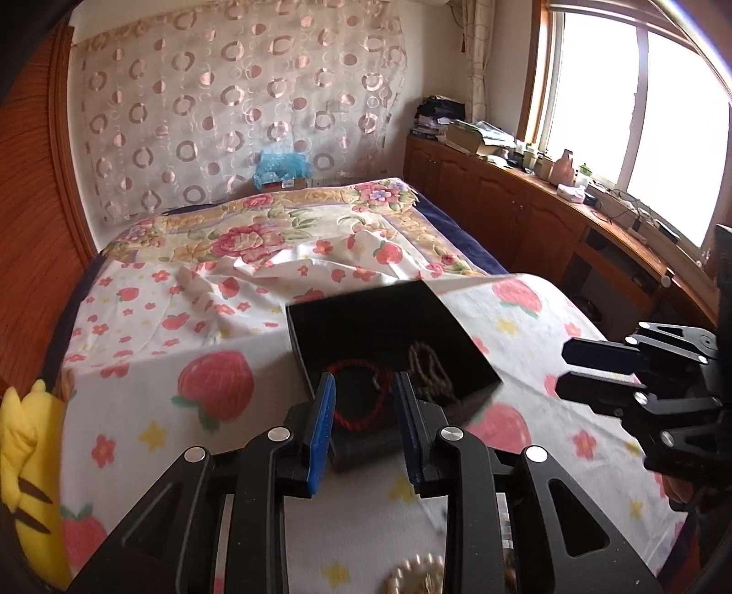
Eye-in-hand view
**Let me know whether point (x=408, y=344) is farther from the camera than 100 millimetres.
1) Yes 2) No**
1

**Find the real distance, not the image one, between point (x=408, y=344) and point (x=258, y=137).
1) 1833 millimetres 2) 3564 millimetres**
1

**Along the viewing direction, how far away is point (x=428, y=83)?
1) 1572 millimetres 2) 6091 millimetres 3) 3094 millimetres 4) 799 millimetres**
1

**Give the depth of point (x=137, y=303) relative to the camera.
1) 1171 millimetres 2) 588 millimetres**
2

